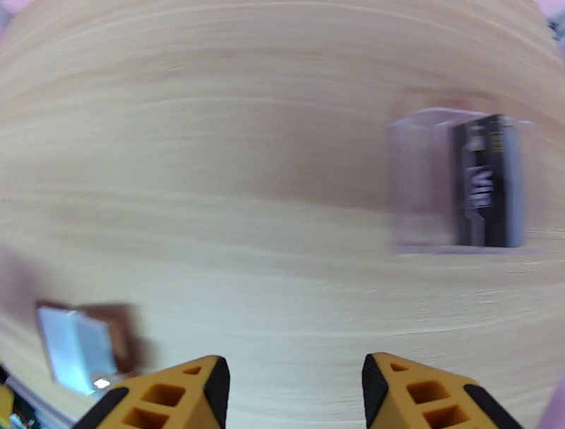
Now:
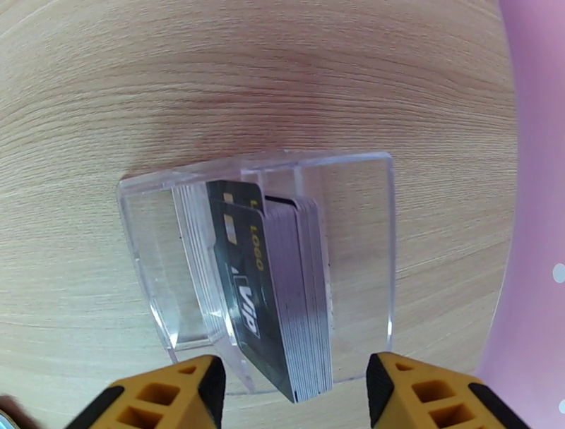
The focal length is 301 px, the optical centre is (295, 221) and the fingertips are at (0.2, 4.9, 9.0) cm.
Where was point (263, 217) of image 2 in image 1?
[505, 125]
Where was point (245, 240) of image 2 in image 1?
[489, 142]
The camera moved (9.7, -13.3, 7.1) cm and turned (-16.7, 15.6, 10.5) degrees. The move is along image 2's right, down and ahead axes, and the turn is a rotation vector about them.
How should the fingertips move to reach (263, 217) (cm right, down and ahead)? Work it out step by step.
Same point in image 1: (505, 125)
Lens distortion: too large to triangulate
Depth ≈ 8.8 cm
Right of the camera = (x - centre x) × depth / focal length = (263 - 295) × 8.8 / 301 = -0.9 cm
Down from the camera = (y - centre y) × depth / focal length = (217 - 221) × 8.8 / 301 = -0.1 cm
From the fingertips = (right, down, depth) - fingertips = (-0.9, -0.1, 8.8) - (0.2, 4.9, 9.0) = (-1.1, -5.0, -0.2) cm
Between the fingers? no
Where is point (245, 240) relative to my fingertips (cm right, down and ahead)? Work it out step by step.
Same point in image 1: (489, 142)
Lens distortion: too large to triangulate
Depth ≈ 10.2 cm
Right of the camera = (x - centre x) × depth / focal length = (245 - 295) × 10.2 / 301 = -1.7 cm
Down from the camera = (y - centre y) × depth / focal length = (240 - 221) × 10.2 / 301 = 0.6 cm
From the fingertips = (right, down, depth) - fingertips = (-1.7, 0.6, 10.2) - (0.2, 4.9, 9.0) = (-1.9, -4.3, 1.2) cm
Between the fingers? no
